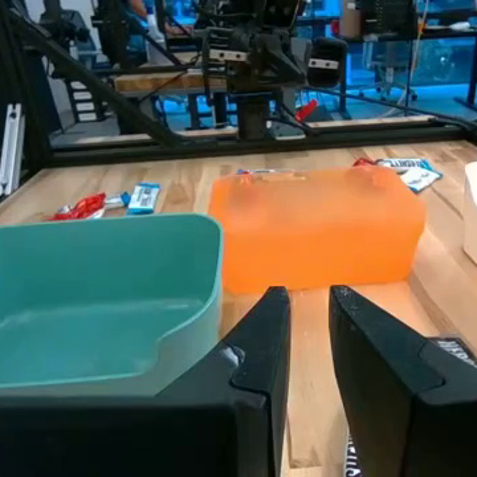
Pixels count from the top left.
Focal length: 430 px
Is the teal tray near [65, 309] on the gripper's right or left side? Left.
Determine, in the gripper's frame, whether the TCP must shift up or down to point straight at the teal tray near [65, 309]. Down.
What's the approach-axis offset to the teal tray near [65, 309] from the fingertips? ~214 mm.
